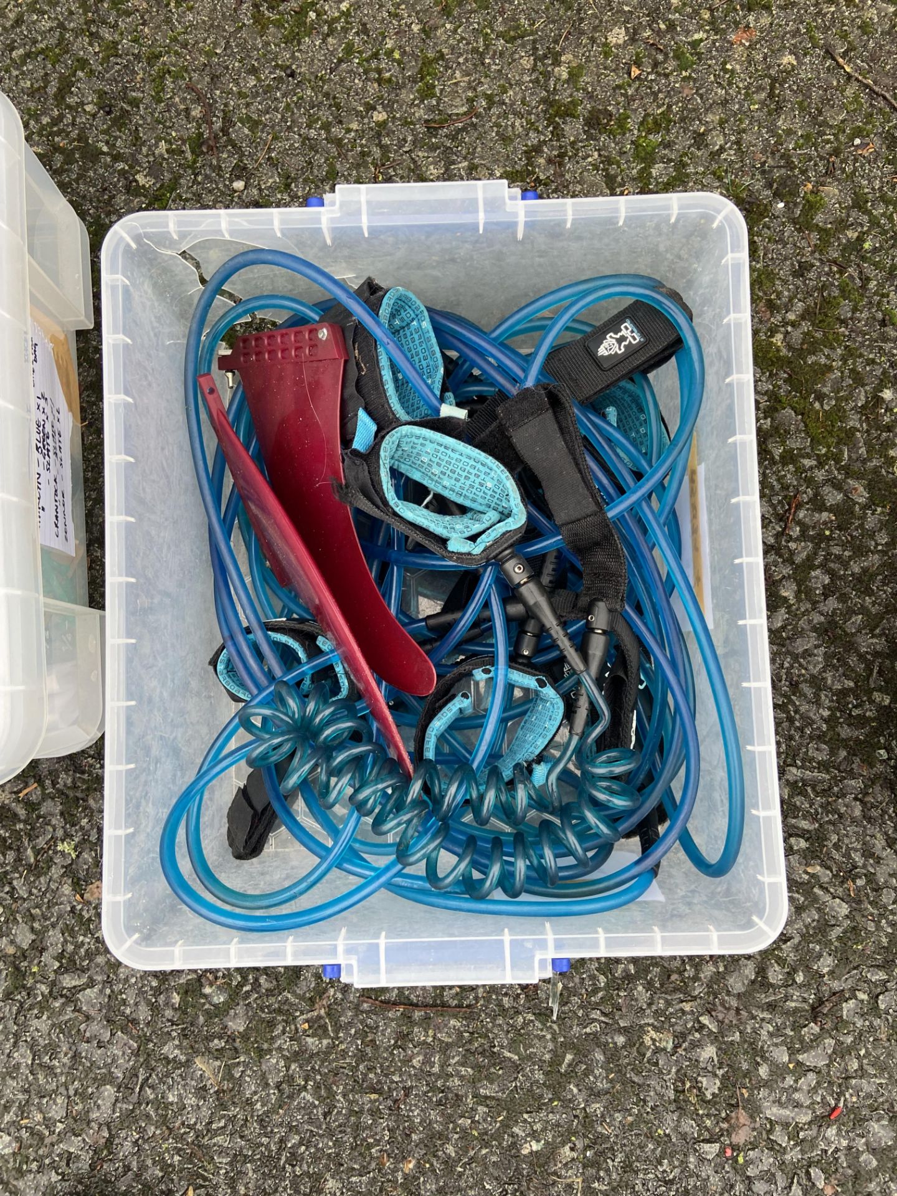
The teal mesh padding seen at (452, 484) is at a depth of 66.2 cm.
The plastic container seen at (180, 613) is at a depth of 73.3 cm.
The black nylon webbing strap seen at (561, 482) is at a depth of 66.0 cm.
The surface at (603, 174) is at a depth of 81.7 cm.
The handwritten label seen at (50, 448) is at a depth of 72.9 cm.
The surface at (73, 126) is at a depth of 82.0 cm.
